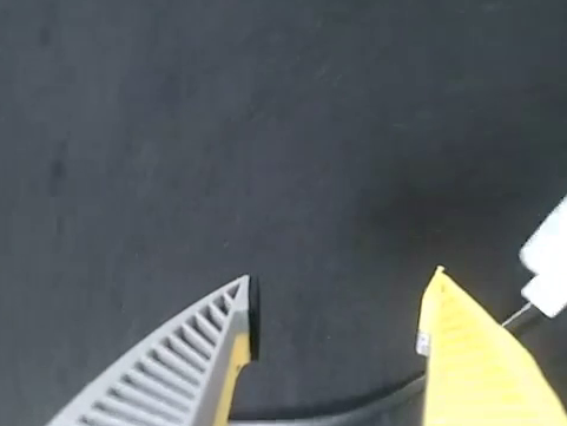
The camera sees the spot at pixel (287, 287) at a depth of 18.4 centimetres.
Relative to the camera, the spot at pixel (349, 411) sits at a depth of 17.9 centimetres.
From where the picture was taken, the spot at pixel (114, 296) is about 19.7 centimetres away.
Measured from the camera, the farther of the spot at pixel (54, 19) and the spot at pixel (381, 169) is the spot at pixel (54, 19).
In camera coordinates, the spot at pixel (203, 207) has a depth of 19.2 centimetres.
